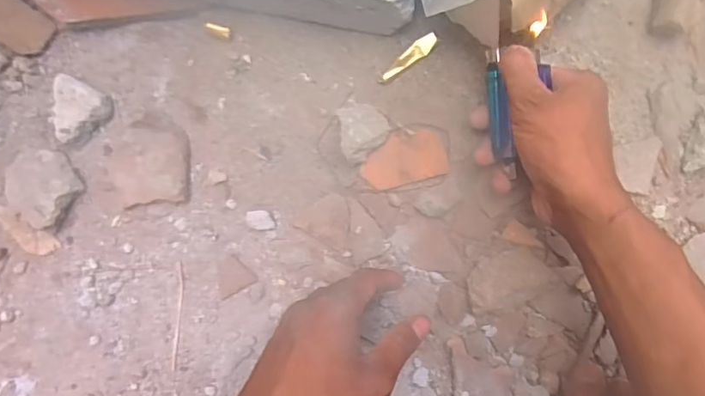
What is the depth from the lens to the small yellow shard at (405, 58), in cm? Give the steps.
Edge pixels: (382, 82), (434, 33)
True size across the view ≈ 6.0 cm
Size in pixels = √((434 - 382)² + (82 - 33)²) = 71 px
Focal length ≈ 510 px
Depth = focal length · true size / size in pixels = 510 · 6.0 / 71 = 43.1 cm
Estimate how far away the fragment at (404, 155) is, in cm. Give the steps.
Edge pixels: (359, 171), (446, 146)
True size across the view ≈ 7.7 cm
Size in pixels = √((446 - 359)² + (171 - 146)²) = 91 px
Depth = focal length · true size / size in pixels = 510 · 7.7 / 91 = 43.2 cm
